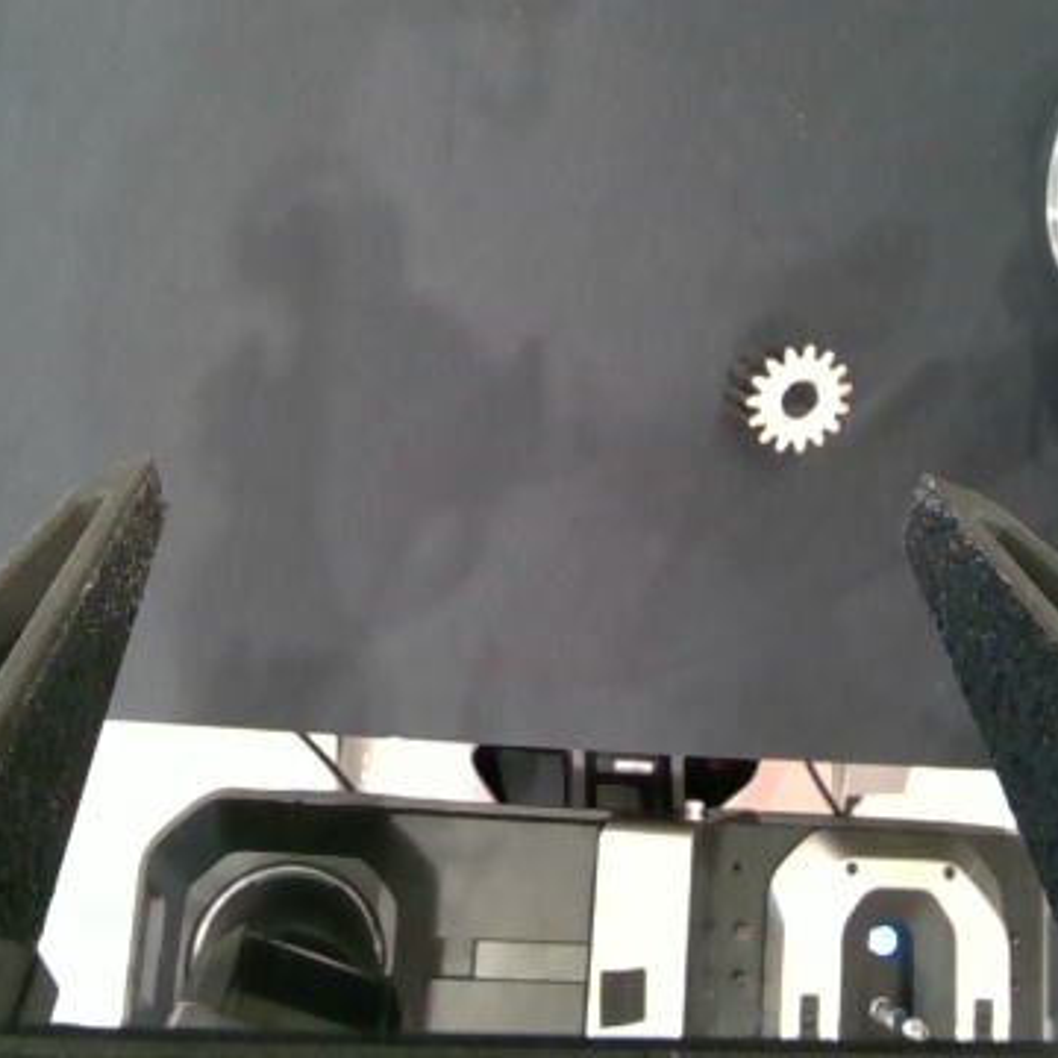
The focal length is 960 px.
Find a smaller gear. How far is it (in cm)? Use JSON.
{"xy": [792, 386], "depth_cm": 37.4}
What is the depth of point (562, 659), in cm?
42.3
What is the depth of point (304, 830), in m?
0.474
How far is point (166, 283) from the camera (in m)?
0.354
